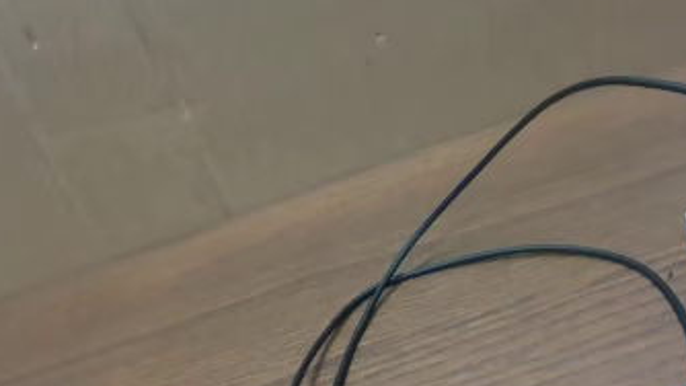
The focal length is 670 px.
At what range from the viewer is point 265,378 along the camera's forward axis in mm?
415

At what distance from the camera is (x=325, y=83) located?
605 mm

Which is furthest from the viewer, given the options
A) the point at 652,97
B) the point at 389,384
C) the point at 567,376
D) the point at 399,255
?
the point at 652,97

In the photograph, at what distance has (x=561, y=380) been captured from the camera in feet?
1.083

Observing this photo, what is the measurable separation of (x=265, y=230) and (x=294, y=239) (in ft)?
0.144

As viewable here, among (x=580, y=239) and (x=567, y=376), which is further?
(x=580, y=239)

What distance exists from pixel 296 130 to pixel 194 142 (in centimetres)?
9.9

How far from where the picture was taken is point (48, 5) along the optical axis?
57.5cm

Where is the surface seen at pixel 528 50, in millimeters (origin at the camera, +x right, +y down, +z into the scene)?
(162, -125, 593)

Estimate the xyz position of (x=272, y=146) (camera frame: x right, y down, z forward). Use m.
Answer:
(-0.068, -0.043, 0.630)

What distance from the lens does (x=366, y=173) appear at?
2.071 ft

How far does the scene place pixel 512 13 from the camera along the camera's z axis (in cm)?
58.0

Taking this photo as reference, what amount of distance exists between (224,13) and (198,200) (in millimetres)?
184

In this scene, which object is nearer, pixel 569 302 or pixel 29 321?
pixel 569 302

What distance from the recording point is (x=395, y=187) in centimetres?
57.9

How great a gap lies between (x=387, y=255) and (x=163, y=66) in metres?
0.275

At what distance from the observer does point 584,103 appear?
1.925ft

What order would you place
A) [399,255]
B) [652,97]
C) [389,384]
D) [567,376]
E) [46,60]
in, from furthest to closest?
[46,60]
[652,97]
[399,255]
[389,384]
[567,376]

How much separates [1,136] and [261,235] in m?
0.273

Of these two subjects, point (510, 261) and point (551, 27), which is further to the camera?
point (551, 27)

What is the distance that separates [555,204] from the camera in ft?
1.541

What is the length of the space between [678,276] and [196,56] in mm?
422

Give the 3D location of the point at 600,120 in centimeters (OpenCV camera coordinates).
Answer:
(20.7, -5.9, 54.9)
